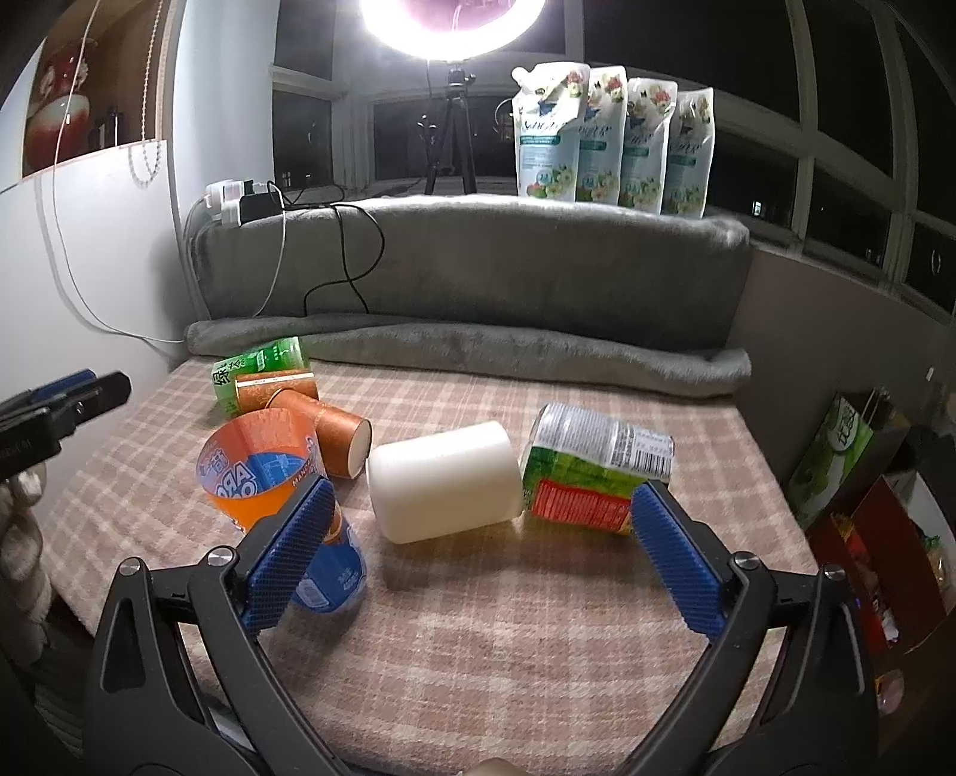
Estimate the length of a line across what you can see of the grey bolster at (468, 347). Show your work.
Real span ~ 5.8 cm
Opposite edges: (466, 374), (470, 324)
Span in pixels = sqrt((470 - 466)**2 + (374 - 324)**2) = 50 px
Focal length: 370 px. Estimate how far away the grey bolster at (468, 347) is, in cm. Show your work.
Distance from the camera = focal length * real span / span in pixels = 370 * 5.8 / 50 = 42.9 cm
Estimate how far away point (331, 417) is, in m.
0.276
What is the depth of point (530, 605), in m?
0.197
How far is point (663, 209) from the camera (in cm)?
44.7
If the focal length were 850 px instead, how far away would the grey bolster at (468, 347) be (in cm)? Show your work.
Distance from the camera = focal length * real span / span in pixels = 850 * 5.8 / 50 = 98.6 cm
